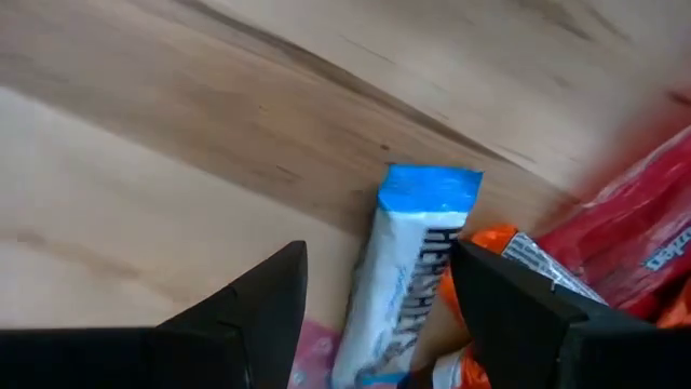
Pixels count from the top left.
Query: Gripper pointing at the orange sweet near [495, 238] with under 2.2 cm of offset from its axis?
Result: no
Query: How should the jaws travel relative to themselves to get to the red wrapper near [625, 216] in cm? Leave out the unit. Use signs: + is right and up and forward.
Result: (8, 1, 0)
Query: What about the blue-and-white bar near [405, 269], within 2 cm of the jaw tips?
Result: yes
